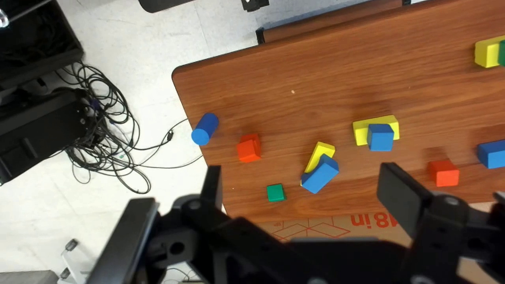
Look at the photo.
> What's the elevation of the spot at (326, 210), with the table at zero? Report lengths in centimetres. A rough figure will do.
0
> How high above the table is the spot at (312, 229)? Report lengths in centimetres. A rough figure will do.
3
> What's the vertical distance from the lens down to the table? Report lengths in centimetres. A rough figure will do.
44
